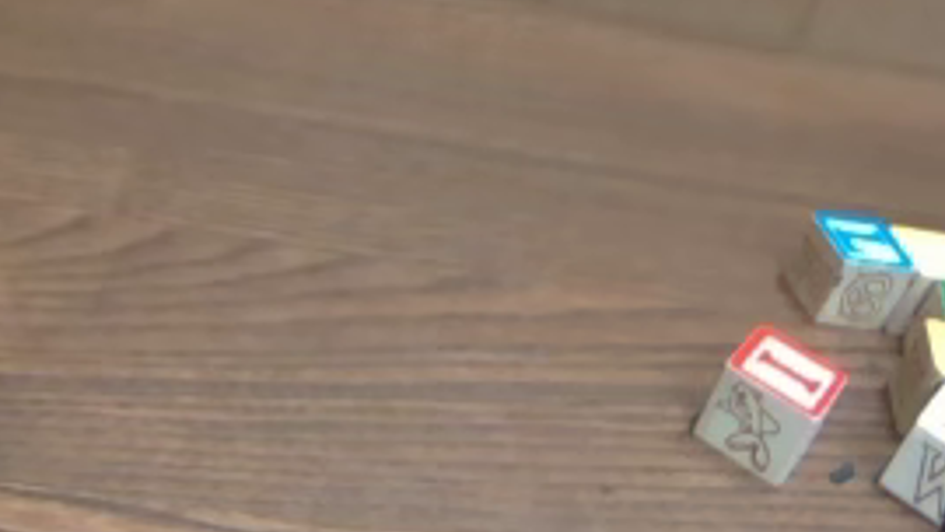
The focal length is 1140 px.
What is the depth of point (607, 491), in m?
0.330
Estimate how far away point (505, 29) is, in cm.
59.9
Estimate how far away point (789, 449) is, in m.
0.339
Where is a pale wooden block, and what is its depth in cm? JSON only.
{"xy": [782, 383], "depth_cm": 34.1}
